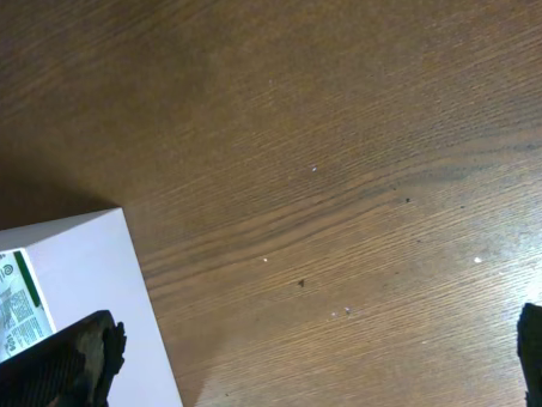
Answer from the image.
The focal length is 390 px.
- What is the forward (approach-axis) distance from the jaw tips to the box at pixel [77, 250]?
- 0.125 meters or so.
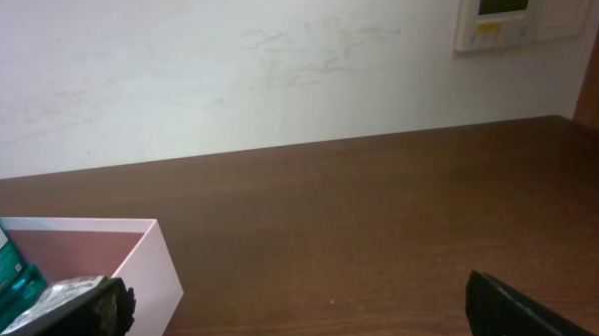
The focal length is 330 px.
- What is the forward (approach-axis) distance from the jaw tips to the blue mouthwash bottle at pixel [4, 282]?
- 0.156 meters or so.
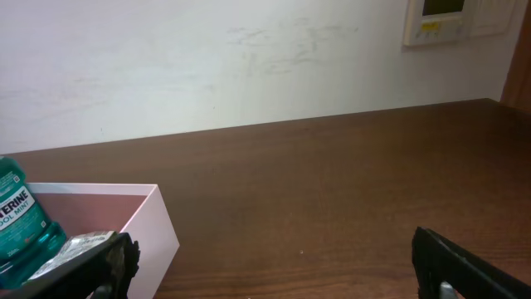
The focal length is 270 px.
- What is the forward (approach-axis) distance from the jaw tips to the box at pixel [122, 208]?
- 0.177 meters or so.
